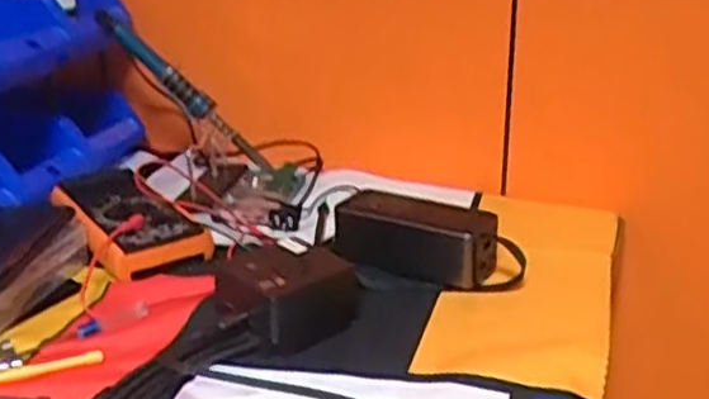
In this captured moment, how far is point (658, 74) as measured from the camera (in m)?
0.497

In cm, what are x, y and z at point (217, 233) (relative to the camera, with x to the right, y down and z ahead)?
(-11.8, 2.9, 75.0)

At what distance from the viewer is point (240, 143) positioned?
87.8cm

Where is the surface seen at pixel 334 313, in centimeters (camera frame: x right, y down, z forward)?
(-1.5, 8.2, 62.5)

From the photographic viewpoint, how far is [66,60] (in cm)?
87.0

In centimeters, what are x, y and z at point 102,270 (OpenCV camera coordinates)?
(-20.6, 5.8, 71.2)

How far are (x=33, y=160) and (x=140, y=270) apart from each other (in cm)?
19.6

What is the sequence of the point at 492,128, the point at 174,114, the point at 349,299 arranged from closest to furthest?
1. the point at 349,299
2. the point at 492,128
3. the point at 174,114

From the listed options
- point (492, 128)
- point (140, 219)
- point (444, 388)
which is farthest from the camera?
point (492, 128)

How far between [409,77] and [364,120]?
0.138 metres

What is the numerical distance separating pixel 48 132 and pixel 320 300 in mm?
383

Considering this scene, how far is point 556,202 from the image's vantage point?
847 mm

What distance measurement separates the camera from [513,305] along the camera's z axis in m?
0.686

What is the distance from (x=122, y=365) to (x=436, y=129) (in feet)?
1.424

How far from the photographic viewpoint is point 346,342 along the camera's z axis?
617 millimetres

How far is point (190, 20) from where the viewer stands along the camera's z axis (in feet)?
3.399

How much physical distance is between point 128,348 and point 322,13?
1.309 ft

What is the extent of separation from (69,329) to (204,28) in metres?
0.498

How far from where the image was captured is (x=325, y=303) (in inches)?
24.37

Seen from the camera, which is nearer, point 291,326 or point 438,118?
point 291,326

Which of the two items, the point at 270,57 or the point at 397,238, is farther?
the point at 270,57

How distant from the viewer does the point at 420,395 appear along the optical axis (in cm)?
55.5

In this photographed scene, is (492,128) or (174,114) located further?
(174,114)
